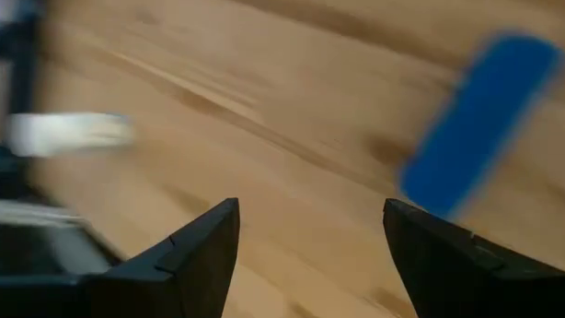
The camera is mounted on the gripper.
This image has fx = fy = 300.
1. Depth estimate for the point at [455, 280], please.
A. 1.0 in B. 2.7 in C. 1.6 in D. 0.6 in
B
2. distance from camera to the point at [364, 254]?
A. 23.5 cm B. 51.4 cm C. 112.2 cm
A
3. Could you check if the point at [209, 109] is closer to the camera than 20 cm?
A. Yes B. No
B
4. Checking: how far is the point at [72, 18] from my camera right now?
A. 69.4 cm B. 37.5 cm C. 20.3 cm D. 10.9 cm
B
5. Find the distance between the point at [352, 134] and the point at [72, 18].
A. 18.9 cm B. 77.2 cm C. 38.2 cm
C
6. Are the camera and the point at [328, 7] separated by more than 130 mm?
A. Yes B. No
A
